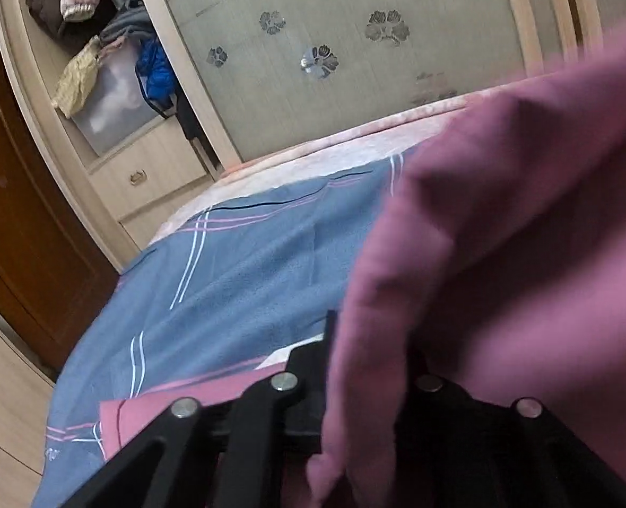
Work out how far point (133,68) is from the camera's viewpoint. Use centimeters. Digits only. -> 68.1
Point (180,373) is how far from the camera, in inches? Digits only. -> 10.8
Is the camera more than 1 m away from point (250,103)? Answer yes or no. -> No.
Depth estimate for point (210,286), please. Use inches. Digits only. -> 14.4
